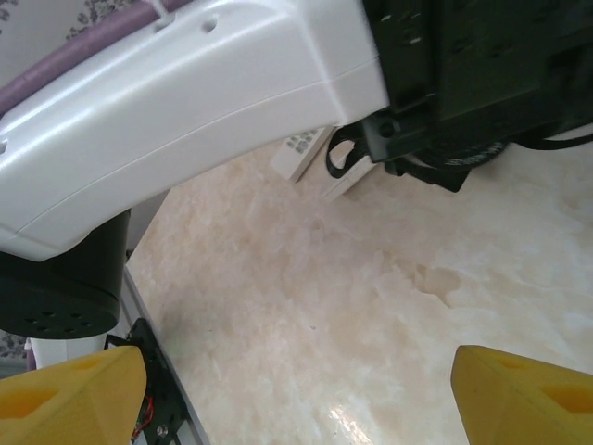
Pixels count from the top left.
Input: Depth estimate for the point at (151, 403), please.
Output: Approx. 0.464 m
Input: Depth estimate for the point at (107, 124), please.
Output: Approx. 0.126 m
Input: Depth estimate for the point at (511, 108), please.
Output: Approx. 0.145 m
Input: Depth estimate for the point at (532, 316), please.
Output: Approx. 0.246 m
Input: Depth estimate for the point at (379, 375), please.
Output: Approx. 0.300 m
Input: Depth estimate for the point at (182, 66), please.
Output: Approx. 0.114 m
